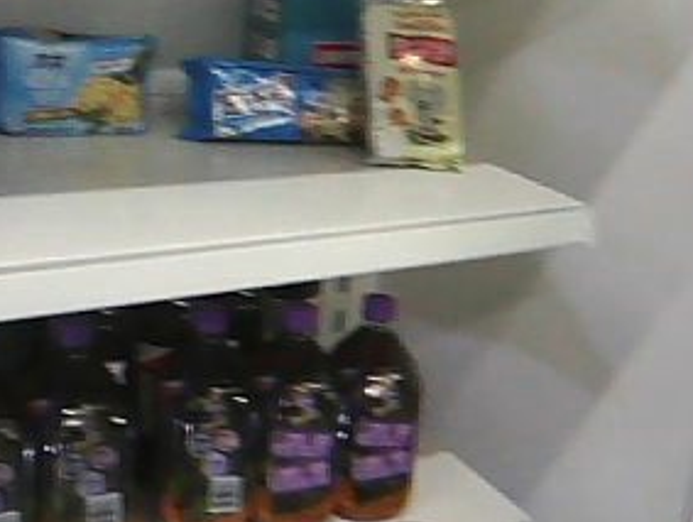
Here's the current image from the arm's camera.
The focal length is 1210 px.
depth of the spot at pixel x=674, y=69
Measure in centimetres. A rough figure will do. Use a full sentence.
The camera sees the spot at pixel x=674, y=69 at a depth of 118 centimetres.

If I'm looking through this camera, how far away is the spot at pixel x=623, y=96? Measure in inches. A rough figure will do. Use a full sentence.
The spot at pixel x=623, y=96 has a depth from the camera of 49 inches.

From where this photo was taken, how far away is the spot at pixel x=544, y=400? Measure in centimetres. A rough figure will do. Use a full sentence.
The spot at pixel x=544, y=400 has a depth from the camera of 139 centimetres.

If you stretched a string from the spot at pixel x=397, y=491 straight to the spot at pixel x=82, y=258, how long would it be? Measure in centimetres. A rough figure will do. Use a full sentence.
Measured in 3D, the distance from the spot at pixel x=397, y=491 to the spot at pixel x=82, y=258 is 41 centimetres.

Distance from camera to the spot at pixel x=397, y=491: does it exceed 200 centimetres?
no

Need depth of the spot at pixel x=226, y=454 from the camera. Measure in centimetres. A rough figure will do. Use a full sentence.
The z-distance from the camera to the spot at pixel x=226, y=454 is 101 centimetres.

